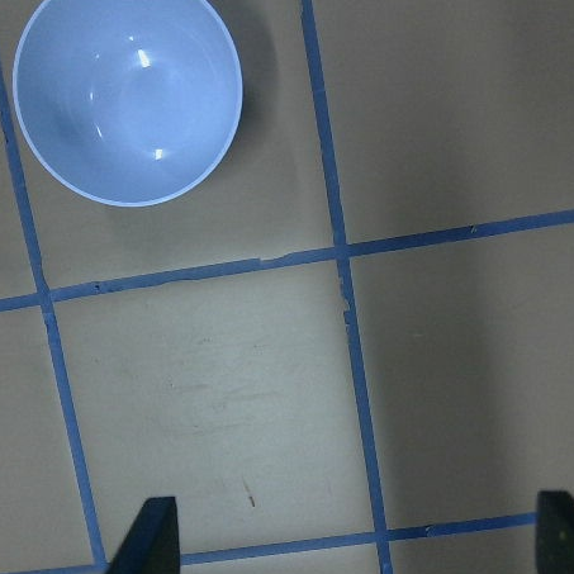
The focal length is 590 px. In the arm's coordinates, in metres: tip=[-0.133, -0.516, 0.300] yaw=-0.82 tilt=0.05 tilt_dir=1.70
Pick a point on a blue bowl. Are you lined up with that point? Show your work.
Blue bowl: at (127, 110)
Where the gripper would land: (341, 335)
Error right in the image: about -0.157 m
Error up in the image: about 0.175 m
Image right, in the arm's axes = (cos(yaw), sin(yaw)) = (cos(-0.82), sin(-0.82)) = (0.682, -0.731)
Image up, in the arm's axes = (-sin(yaw), cos(yaw)) = (0.731, 0.682)
Move = error right * image right + error up * image up = -0.157 * (0.682, -0.731) + 0.175 * (0.731, 0.682) = (0.021, 0.234) m
Target = tip + move = (-0.133, -0.516) + (0.021, 0.234) = (-0.112, -0.282) m
Distance to move = sqrt(0.021^2 + 0.234^2) = 0.235 m
Lined up (within 0.02 m)? 0.235 >= 0.02, so no
